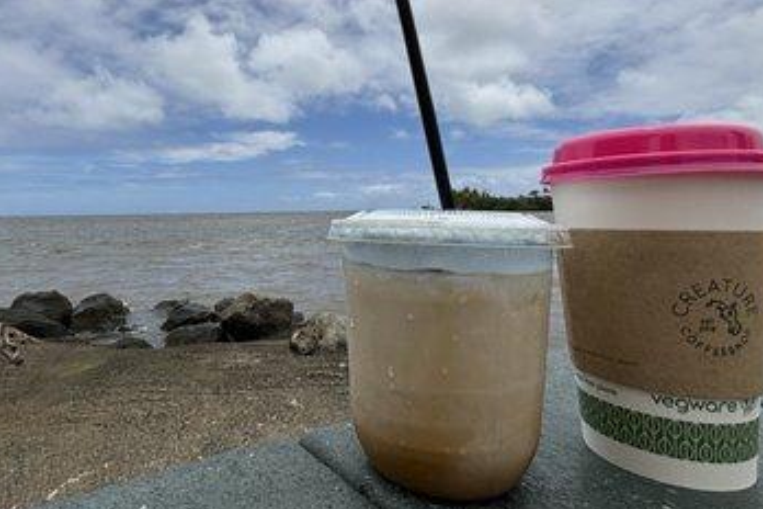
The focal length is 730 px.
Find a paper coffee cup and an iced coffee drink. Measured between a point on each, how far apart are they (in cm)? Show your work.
Paper coffee cup: at (672, 297), depth ≈ 27.2 cm
Iced coffee drink: at (448, 345), depth ≈ 25.5 cm
Offset in the image plane ≈ 8.8 cm
Depth offset = 27.2 − 25.5 = 1.7 cm
Total distance = √(offset in the image plane² + depth offset²) = √(8.8² + 1.7²) = 9.0 cm
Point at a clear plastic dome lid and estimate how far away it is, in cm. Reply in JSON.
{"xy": [448, 229], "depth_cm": 25.3}
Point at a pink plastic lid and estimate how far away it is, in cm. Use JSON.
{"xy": [665, 152], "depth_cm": 26.8}
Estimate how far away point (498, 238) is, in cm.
25.1
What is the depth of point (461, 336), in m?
0.25
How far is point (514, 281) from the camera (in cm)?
25.6
